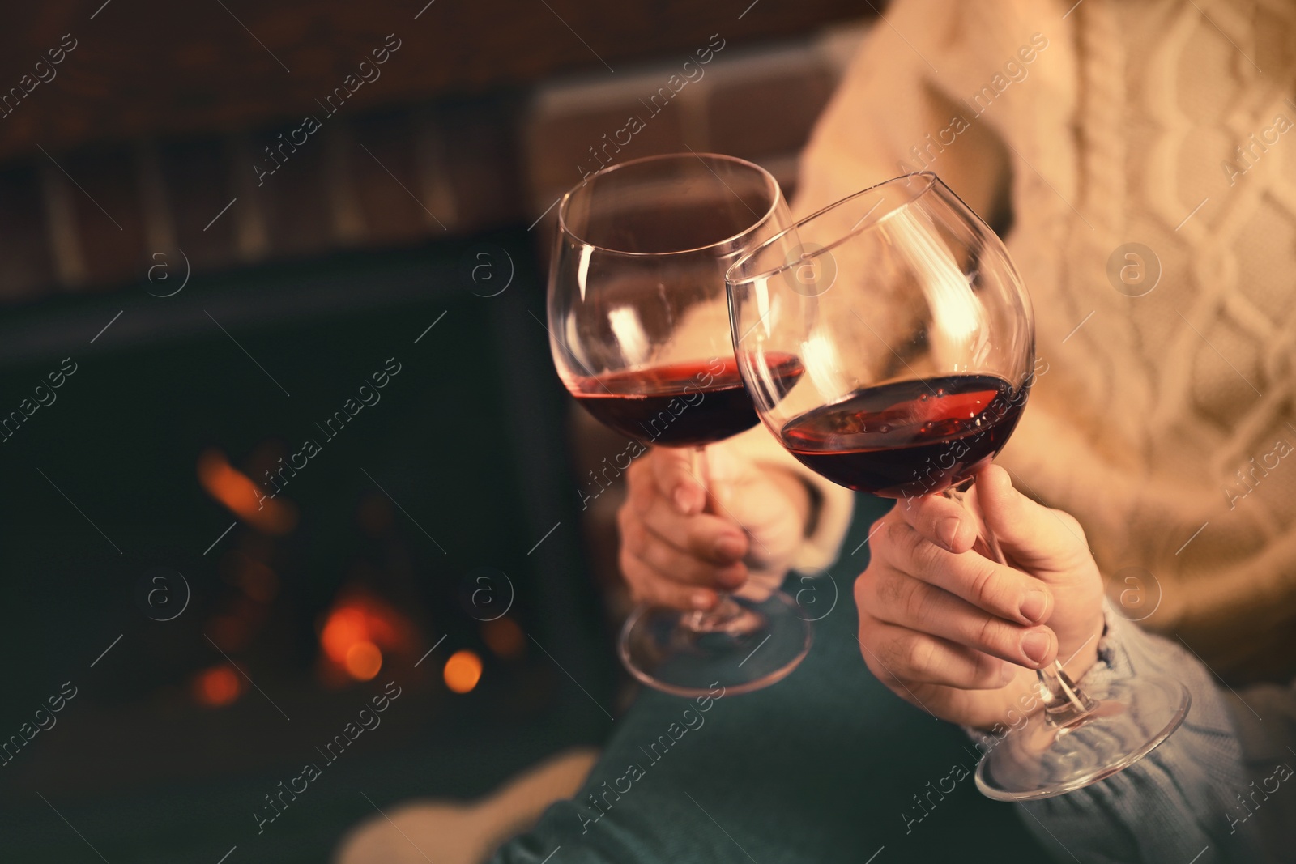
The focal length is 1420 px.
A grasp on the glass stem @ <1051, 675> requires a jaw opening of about 0.3 inches.
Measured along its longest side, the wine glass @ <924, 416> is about 7.5 inches.
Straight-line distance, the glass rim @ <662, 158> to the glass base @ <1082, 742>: 9.9 inches.
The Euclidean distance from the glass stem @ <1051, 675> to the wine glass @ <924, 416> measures 4.3 inches.
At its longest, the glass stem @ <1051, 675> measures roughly 3.4 inches.
